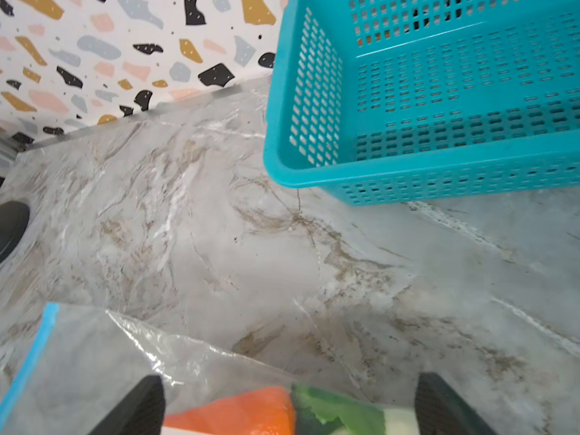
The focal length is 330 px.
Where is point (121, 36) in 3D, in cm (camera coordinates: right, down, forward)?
(-24.3, -24.5, 46.4)

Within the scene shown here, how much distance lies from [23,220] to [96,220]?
0.171 meters

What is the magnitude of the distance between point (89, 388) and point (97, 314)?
7.6cm

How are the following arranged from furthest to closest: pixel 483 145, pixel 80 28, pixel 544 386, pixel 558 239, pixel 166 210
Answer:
pixel 80 28 → pixel 166 210 → pixel 558 239 → pixel 544 386 → pixel 483 145

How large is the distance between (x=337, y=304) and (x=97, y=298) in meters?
0.305

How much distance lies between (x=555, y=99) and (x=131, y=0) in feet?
1.601

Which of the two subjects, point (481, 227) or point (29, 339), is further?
point (29, 339)

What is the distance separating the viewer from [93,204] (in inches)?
19.46

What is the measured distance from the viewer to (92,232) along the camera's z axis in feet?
1.531

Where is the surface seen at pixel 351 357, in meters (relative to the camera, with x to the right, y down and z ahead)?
(0.049, 0.104, 0.266)

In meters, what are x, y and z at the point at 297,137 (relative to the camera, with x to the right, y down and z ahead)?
(0.006, -0.064, 0.275)

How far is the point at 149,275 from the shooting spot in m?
0.390

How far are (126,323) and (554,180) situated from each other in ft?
1.378

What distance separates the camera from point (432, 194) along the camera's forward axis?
0.273 m

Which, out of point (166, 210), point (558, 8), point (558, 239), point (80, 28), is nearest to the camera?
point (558, 239)

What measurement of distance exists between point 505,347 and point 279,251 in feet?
0.649

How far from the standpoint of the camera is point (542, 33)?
311mm

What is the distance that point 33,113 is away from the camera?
625 millimetres

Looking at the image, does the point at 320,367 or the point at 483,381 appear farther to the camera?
the point at 320,367

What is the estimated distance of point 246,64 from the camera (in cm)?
48.4

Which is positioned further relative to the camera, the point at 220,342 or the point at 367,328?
the point at 220,342

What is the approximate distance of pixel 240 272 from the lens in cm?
34.2

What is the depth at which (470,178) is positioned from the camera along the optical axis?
0.235 m
